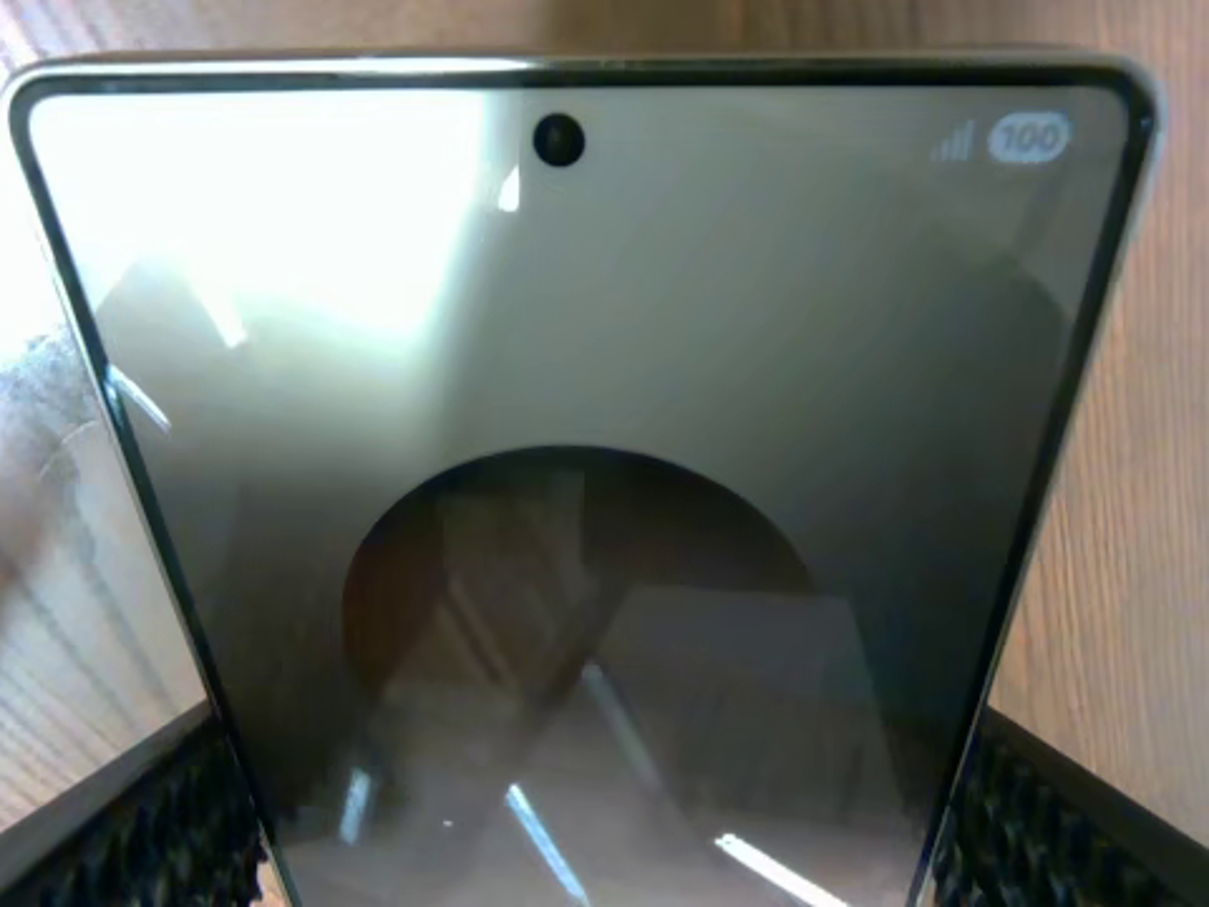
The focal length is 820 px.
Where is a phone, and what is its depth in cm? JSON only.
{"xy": [585, 341], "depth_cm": 6.5}
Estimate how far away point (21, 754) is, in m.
0.262
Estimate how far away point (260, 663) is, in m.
0.082
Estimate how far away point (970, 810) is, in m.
0.089
